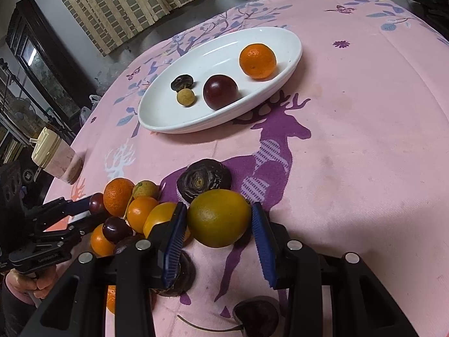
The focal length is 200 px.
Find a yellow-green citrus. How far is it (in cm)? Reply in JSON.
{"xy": [219, 217], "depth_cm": 11.1}
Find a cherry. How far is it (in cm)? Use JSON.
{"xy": [255, 319], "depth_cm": 8.3}
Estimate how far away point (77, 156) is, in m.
0.359
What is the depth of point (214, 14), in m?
0.883
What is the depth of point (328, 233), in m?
0.110
